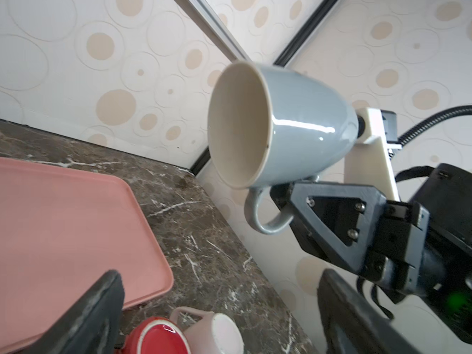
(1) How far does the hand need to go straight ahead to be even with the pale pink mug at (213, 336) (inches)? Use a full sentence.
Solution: The forward distance from the fingertips along the approach axis to the pale pink mug at (213, 336) is 3.8 in.
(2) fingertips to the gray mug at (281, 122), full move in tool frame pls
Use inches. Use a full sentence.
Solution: The TCP reaches the gray mug at (281, 122) after a tool-frame translation of 1.4 in to the right, 1.6 in up and 2.5 in forward.
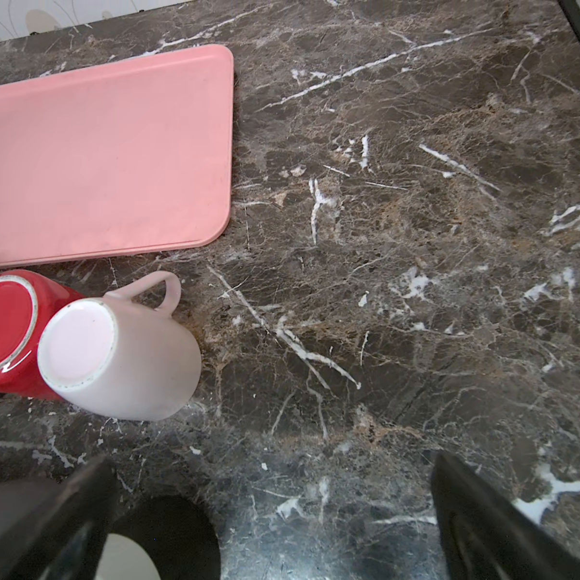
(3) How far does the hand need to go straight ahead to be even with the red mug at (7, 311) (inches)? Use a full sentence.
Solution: The forward distance from the fingertips along the approach axis to the red mug at (7, 311) is 5.4 in.
